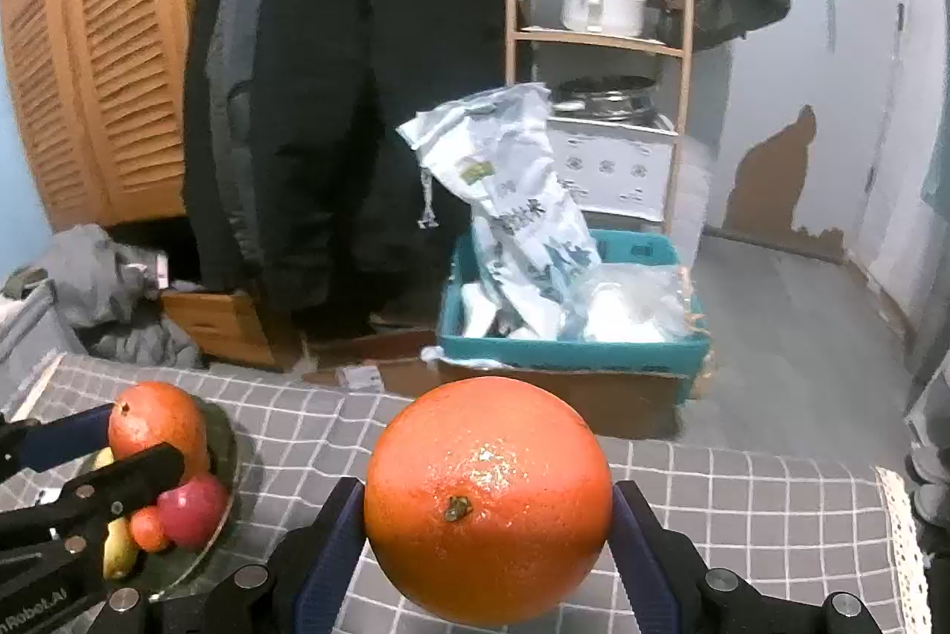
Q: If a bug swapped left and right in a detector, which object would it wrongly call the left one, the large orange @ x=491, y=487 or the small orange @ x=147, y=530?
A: the large orange
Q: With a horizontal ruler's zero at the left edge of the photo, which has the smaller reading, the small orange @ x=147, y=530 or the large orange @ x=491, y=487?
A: the small orange
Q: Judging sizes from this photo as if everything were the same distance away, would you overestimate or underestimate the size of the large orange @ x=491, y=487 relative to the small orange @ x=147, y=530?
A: overestimate
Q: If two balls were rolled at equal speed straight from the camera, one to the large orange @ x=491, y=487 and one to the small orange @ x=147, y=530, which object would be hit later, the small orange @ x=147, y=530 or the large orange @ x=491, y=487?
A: the small orange
